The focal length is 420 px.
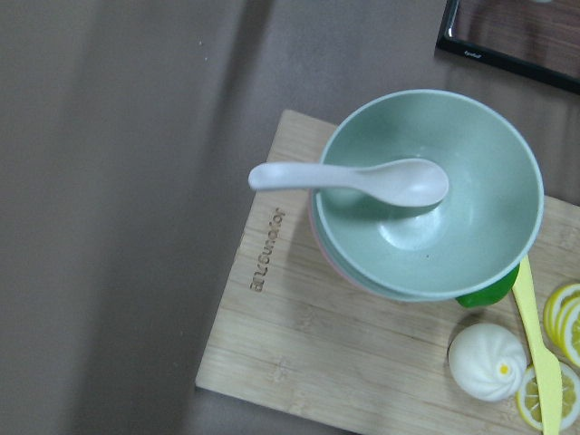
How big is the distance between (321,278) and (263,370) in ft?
0.286

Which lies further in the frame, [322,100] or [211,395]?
[322,100]

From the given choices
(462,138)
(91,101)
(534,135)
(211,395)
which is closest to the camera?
(462,138)

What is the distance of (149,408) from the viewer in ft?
1.094

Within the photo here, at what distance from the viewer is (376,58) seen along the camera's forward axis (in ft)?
1.284

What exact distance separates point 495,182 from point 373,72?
16.5cm

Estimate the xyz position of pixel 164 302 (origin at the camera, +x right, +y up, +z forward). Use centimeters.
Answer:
(-10.4, -7.1, 34.5)

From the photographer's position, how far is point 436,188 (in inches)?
11.90

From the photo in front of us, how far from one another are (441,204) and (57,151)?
1.031 ft

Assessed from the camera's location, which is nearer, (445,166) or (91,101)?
(445,166)

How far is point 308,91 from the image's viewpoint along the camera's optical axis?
14.99 inches

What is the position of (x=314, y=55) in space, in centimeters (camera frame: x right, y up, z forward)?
(2.1, 14.8, 38.6)

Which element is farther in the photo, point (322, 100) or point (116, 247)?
point (322, 100)

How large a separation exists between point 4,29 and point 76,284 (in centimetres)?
23.3

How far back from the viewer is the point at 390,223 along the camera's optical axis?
0.305 m

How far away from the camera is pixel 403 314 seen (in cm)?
35.4

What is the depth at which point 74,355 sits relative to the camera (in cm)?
33.4

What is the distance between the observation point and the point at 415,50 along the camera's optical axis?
1.300ft

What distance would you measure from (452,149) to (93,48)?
0.314m

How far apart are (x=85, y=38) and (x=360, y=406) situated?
1.292ft

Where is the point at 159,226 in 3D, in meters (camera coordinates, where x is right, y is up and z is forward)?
(-0.110, -0.008, 0.353)

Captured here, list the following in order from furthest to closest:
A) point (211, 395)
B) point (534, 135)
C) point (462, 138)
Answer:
point (534, 135) > point (211, 395) > point (462, 138)

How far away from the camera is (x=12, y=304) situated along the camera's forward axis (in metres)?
0.335
